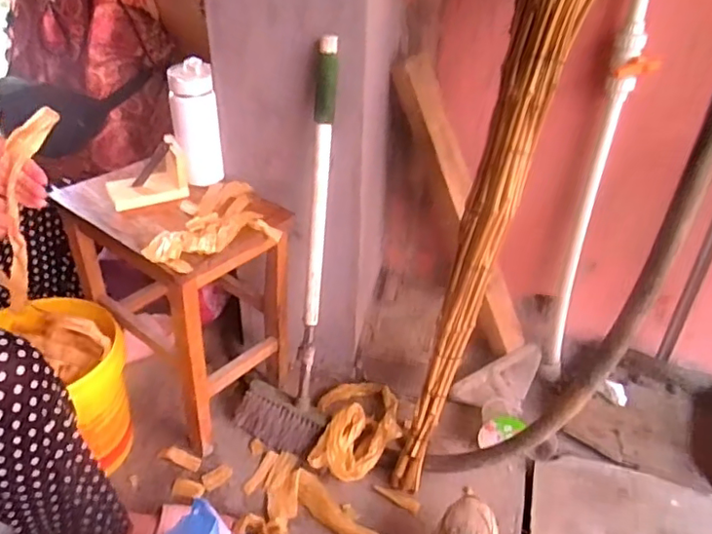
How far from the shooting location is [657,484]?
0.98m

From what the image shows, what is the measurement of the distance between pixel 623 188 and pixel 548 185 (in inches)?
5.17

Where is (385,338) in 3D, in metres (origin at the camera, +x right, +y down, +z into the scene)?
(0.058, 0.143, 1.156)

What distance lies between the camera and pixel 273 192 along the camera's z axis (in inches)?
39.48

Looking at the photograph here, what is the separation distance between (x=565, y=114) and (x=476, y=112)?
0.16 m

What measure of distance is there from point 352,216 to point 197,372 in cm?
35.6

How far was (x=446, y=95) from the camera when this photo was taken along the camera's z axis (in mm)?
1082

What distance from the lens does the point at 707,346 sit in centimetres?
114.9

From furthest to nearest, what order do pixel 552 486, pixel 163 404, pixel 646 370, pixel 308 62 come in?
1. pixel 646 370
2. pixel 163 404
3. pixel 552 486
4. pixel 308 62

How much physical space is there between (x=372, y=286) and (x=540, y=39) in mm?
636

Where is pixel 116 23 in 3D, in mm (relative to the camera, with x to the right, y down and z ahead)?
(-515, -522, 1248)

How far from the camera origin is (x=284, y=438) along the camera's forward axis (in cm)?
103.8

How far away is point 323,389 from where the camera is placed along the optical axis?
3.875 ft

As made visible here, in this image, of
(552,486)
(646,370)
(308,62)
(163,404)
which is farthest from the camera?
(646,370)

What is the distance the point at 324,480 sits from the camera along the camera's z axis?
39.84 inches

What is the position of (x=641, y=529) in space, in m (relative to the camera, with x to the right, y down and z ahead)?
(0.458, 0.421, 0.932)

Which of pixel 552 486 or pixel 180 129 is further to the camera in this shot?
pixel 552 486

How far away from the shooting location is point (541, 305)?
1.24 m

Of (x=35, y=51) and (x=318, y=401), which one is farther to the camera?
(x=35, y=51)

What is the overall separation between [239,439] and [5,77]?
92.4 cm

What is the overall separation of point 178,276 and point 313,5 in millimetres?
418

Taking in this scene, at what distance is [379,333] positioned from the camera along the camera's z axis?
1167mm
